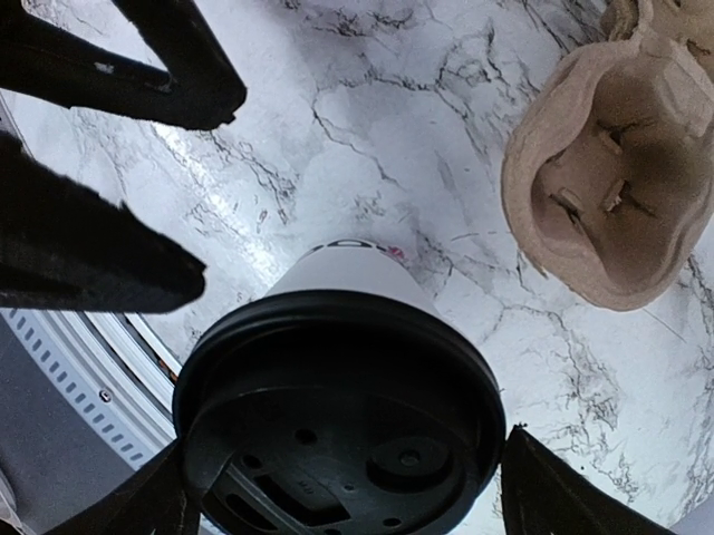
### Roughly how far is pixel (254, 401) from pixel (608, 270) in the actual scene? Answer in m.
That's roughly 0.158 m.

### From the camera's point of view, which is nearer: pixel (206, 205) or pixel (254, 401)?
It's pixel (254, 401).

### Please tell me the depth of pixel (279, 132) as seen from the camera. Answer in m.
Estimated at 0.177 m.

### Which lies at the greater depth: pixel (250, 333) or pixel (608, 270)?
Pixel (608, 270) is farther.

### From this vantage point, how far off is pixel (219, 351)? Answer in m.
About 0.080 m.

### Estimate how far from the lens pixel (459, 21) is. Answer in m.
Maybe 0.157 m.

